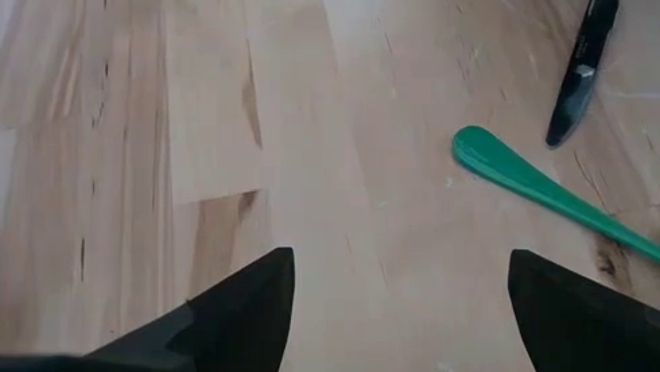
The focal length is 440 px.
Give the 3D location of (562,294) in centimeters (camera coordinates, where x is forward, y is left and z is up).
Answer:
(7.9, -4.4, -2.1)

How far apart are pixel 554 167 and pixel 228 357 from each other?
179mm

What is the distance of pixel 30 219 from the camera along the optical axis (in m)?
0.21

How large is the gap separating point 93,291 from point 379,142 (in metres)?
0.14

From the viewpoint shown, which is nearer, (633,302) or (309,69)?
(633,302)

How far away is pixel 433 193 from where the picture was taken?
0.20 meters

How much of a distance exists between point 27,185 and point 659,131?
301 millimetres

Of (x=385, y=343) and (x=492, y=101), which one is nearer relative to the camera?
(x=385, y=343)

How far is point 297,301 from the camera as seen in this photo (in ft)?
0.60

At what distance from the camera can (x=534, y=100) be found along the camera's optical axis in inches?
8.29

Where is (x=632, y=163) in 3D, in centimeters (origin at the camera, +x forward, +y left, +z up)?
(19.3, -14.1, 1.0)

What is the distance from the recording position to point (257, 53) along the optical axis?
0.24 m

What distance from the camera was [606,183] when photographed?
0.625ft

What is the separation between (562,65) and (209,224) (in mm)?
192

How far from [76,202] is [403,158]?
0.498ft

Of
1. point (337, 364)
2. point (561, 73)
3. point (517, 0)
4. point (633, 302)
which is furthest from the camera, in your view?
point (517, 0)

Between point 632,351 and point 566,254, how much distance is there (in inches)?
5.15

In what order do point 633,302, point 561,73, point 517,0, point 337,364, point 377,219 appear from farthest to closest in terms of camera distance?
point 517,0 > point 561,73 > point 377,219 > point 337,364 > point 633,302

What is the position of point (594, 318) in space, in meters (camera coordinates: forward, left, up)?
(0.070, -0.045, -0.022)

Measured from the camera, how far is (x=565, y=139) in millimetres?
200

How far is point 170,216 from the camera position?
0.664ft

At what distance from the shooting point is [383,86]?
0.725 ft

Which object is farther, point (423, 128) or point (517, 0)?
point (517, 0)
